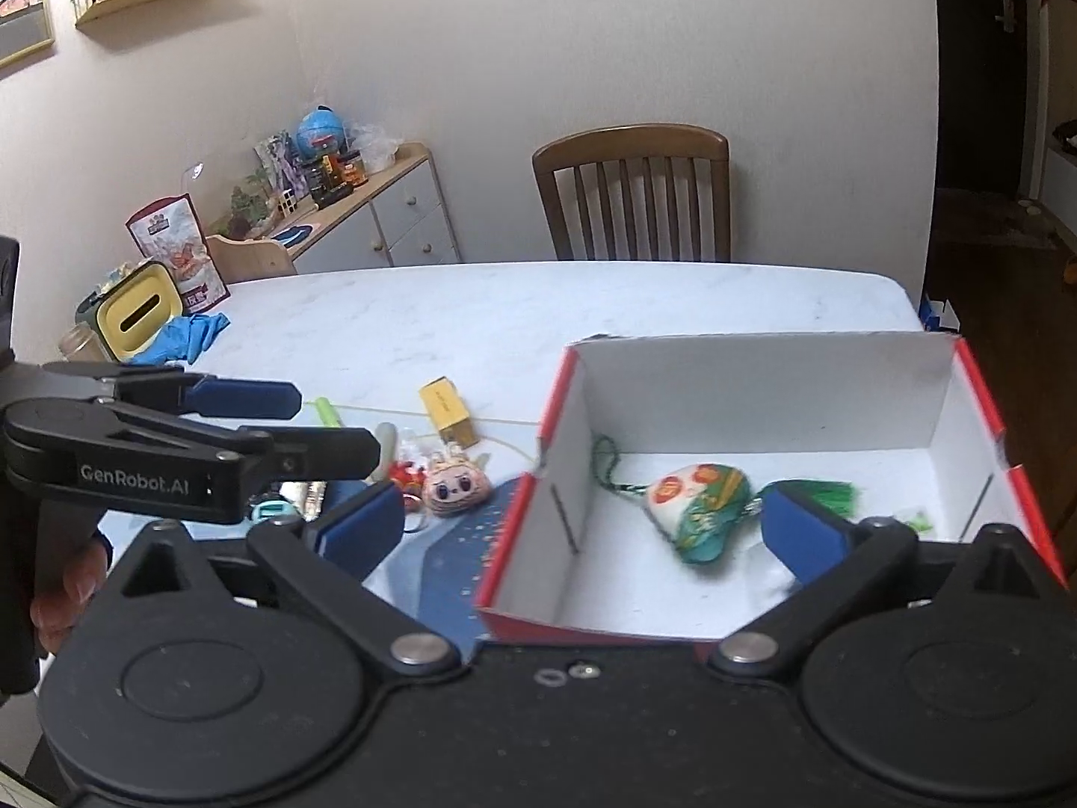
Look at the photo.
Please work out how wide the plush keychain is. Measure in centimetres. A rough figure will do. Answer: It's about 5 cm across.
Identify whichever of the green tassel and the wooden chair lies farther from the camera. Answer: The wooden chair.
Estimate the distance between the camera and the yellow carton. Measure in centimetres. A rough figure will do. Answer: 47 cm, roughly.
